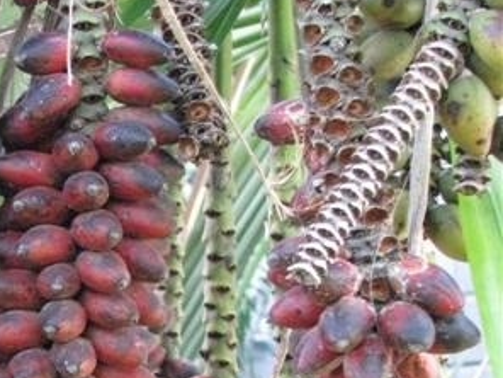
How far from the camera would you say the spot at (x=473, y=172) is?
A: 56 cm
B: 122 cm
B
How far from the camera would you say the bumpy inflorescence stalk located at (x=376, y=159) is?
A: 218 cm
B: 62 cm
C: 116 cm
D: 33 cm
C
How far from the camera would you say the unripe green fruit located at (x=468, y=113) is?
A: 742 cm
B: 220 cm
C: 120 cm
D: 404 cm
C
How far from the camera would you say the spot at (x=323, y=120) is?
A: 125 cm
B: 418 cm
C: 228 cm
A
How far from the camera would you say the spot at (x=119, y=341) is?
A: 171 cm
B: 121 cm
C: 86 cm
B
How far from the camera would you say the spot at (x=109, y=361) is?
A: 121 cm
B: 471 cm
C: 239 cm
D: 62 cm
A
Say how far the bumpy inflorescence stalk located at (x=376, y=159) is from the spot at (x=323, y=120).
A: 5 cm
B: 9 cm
B
